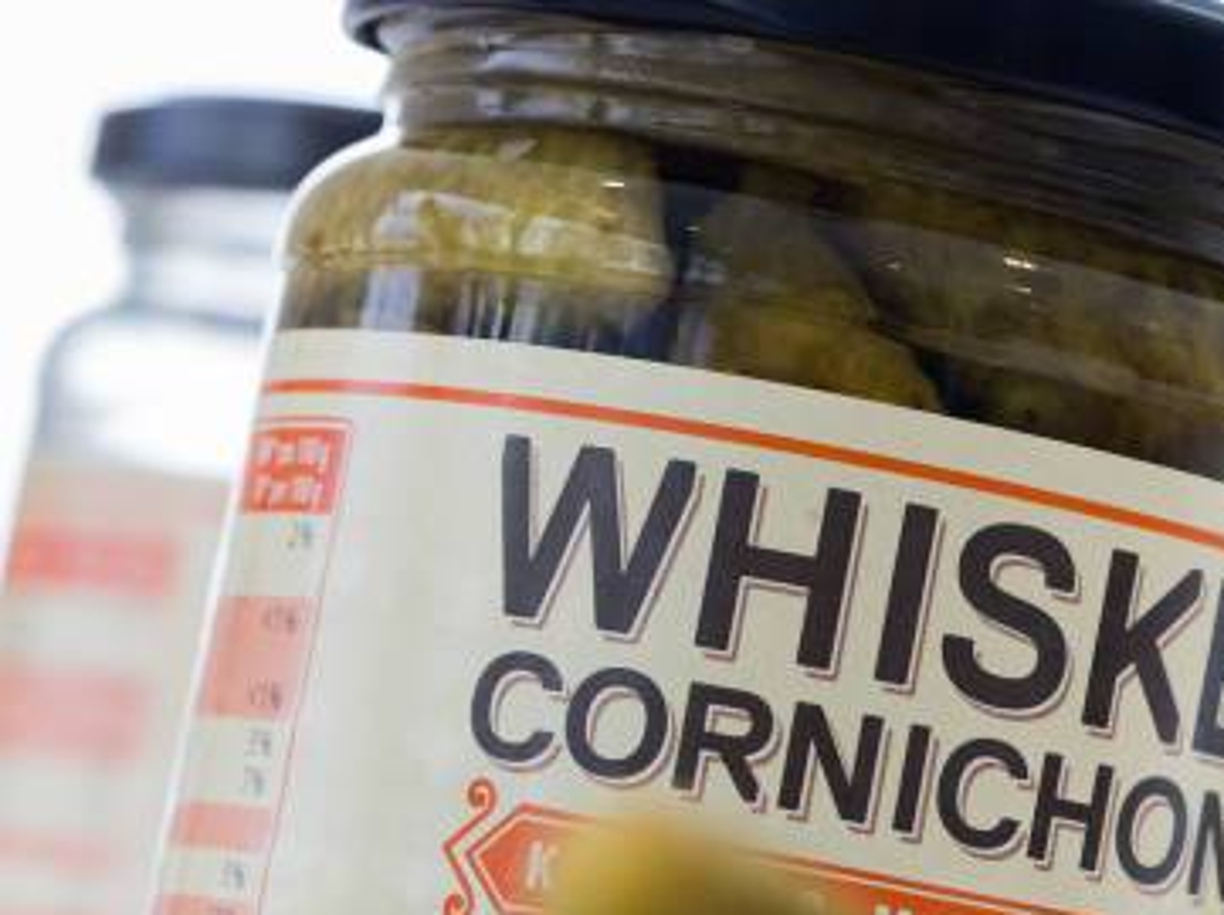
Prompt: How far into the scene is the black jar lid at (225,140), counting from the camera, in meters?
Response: 0.587 meters, roughly.

